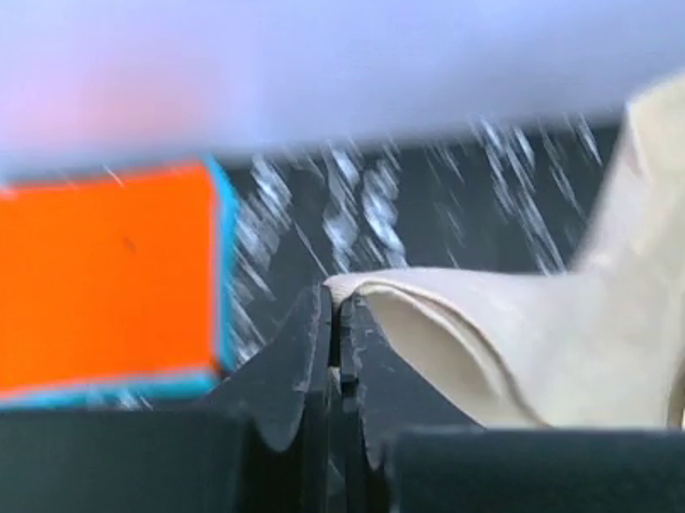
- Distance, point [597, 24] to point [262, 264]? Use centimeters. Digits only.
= 36.0
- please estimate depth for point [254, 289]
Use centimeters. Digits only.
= 60.5
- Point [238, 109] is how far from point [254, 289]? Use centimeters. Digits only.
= 16.5
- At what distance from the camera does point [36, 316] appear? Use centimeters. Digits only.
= 57.3
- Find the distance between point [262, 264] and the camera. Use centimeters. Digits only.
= 61.6
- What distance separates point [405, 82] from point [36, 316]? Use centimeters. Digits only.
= 38.3
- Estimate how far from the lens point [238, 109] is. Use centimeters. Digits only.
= 60.3
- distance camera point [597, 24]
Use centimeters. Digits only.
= 54.7
